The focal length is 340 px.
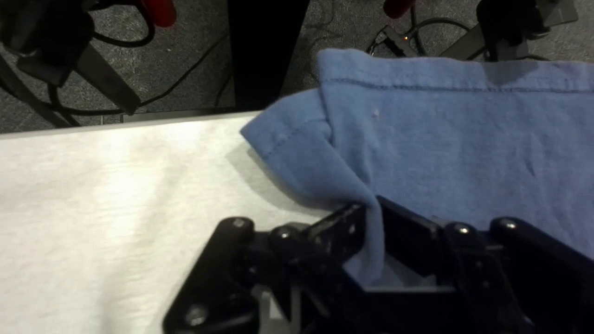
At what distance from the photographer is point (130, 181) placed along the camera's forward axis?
0.510 feet

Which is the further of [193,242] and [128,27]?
[128,27]

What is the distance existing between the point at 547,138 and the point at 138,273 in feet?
0.716

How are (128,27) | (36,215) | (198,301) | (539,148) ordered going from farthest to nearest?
(128,27), (539,148), (36,215), (198,301)

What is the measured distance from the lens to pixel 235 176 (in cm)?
16.3

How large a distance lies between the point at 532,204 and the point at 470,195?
0.034 m

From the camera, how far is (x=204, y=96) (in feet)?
2.873

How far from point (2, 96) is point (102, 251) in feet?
2.989

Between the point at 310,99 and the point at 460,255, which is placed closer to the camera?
the point at 460,255

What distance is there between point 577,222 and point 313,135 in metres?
0.147

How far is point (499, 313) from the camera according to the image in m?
0.076

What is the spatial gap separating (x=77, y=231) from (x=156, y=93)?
2.593ft

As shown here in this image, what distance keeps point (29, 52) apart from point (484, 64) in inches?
8.89

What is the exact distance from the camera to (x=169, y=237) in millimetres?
155

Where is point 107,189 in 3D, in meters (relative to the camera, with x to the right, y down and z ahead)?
(-0.086, 0.009, 0.153)

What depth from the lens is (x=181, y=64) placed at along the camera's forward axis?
0.881 m

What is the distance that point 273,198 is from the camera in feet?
0.539

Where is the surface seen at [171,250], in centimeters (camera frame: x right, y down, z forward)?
(-5.8, 3.7, 15.5)

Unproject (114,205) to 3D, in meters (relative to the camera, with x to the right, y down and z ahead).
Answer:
(-0.083, 0.017, 0.153)

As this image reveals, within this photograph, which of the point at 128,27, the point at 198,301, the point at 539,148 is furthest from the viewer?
the point at 128,27

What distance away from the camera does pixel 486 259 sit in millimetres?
99

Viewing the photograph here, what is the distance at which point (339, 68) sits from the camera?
0.170 metres

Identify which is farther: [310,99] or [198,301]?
[310,99]
